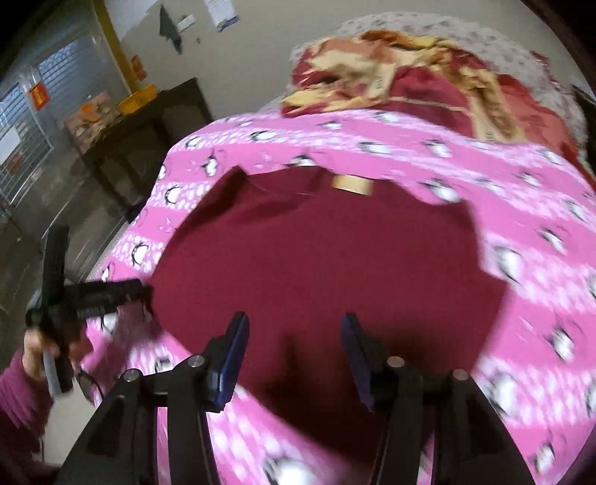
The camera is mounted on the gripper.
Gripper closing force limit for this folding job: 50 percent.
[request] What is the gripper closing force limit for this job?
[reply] The gripper closing force limit is 50 percent.
[request] Given the pale neck label at <352, 185> and the spot at <439, 278>, return the one farther from the camera. Answer in JSON.
[reply] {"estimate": "pale neck label at <352, 185>"}
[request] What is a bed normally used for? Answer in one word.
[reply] Sleeping
[request] distance from the spot at <310, 352> to the pale neck label at <352, 185>, in cm? Answer in JSON.
[reply] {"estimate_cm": 18.9}
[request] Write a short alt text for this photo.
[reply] Dark red top spread on a bed
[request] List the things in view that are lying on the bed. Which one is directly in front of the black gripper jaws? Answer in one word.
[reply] Shirt
[request] Is the spot at <296, 281> at a shallower depth than the spot at <310, 352>? Answer in JSON.
[reply] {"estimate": false}
[request] Judging by depth only, is the spot at <247, 185> nearer to the viewer than the spot at <480, 328>? Answer in JSON.
[reply] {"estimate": false}
